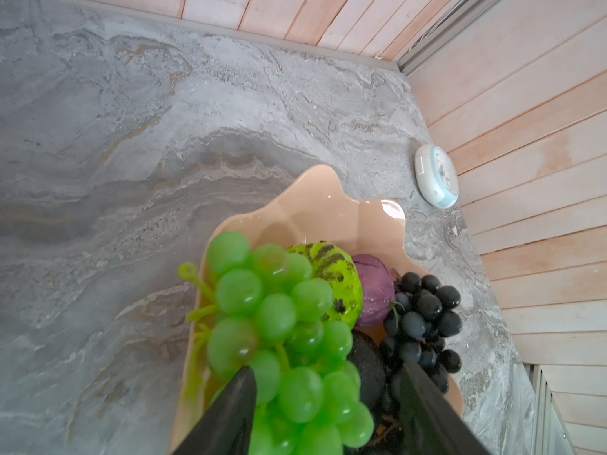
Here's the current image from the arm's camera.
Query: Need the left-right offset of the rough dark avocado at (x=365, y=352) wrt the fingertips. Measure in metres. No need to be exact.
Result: Looks like 0.03 metres right.
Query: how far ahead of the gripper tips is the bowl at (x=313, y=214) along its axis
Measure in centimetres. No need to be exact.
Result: Looks like 13 centimetres.
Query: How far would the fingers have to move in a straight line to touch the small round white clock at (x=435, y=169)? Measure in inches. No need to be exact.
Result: Close to 16 inches.
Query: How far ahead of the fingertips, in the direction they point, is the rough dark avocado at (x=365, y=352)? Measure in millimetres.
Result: 73 millimetres ahead.
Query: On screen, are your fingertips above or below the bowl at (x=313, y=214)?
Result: The fingertips appear below the bowl at (x=313, y=214) in the camera image.
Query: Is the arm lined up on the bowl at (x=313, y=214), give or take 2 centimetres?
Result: Yes
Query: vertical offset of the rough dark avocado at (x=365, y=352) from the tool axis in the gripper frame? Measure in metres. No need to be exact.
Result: It's 0.08 metres down.
